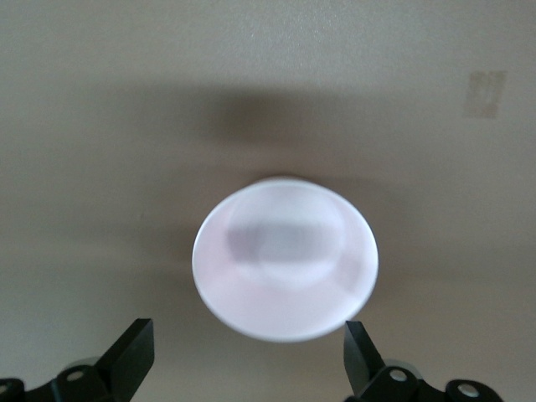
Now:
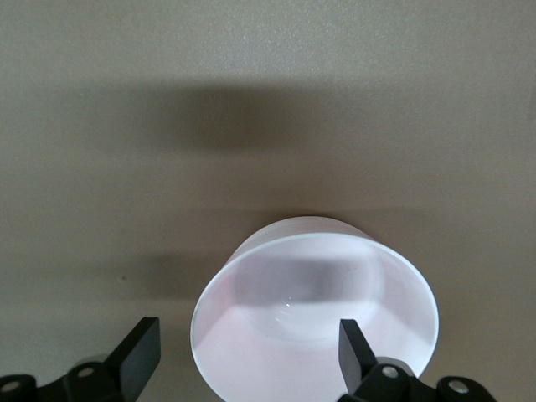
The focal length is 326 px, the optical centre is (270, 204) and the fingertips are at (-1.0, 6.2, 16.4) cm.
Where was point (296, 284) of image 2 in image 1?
[276, 239]
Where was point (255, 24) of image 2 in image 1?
[261, 26]
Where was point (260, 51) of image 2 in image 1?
[263, 47]
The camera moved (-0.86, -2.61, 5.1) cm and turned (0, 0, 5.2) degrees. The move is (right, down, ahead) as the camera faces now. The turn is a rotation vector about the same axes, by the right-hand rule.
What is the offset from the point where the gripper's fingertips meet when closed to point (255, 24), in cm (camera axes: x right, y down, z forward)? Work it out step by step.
Match in image 1: (261, 26)
Lens distortion: small, but the parallax is too slight for a reliable depth
Depth ≈ 15.0 cm
Right of the camera = (x − centre x) × depth ÷ focal length = (255 − 270) × 15.0 ÷ 326 = -0.7 cm
Down from the camera = (y − centre y) × depth ÷ focal length = (24 − 204) × 15.0 ÷ 326 = -8.3 cm
From the fingertips = (right, down, depth) − fingertips = (-0.7, -8.3, 15.0) − (-1.0, 6.2, 16.4) = (0.3, -14.5, -1.4) cm
Would the fingertips close on that exact spot? no
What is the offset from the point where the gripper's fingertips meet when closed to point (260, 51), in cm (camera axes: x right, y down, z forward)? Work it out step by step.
Match in image 1: (263, 47)
Lens distortion: small
With the camera's turn undone = (263, 47) rotated by (0, 0, -5.2) degrees = (249, 48)
Parallax in x = 249 − 260 = -11 px
Pixels from centre = 249 − 270 = -21 px
Depth = (focal length × move right − pixels from centre × move ahead) ÷ parallax = (326 × (-0.86) − (-21) × 5.1) ÷ (-11) = (-280.36 − (-107.1)) ÷ (-11) = -173.26 ÷ (-11) = 15.8 cm
Right of the camera = (x − centre x) × depth ÷ focal length = (260 − 270) × 15.8 ÷ 326 = -0.5 cm
Down from the camera = (y − centre y) × depth ÷ focal length = (51 − 204) × 15.8 ÷ 326 = -7.4 cm
From the fingertips = (right, down, depth) − fingertips = (-0.5, -7.4, 15.8) − (-1.0, 6.2, 16.4) = (0.5, -13.6, -0.6) cm
Would the fingertips close on that exact spot? no
